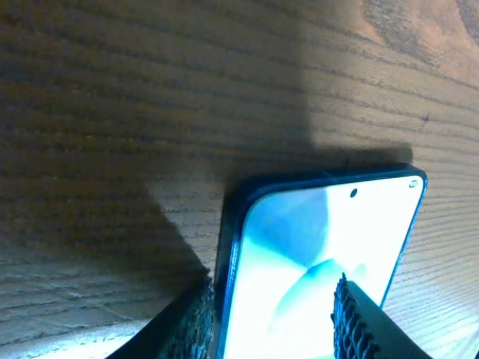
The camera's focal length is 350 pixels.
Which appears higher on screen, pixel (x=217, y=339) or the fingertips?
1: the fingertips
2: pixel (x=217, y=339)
1: the fingertips
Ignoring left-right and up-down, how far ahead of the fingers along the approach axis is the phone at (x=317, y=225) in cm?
1 cm
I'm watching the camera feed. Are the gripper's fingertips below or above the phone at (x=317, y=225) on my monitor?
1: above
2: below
2: below
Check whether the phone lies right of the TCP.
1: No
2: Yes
2: Yes
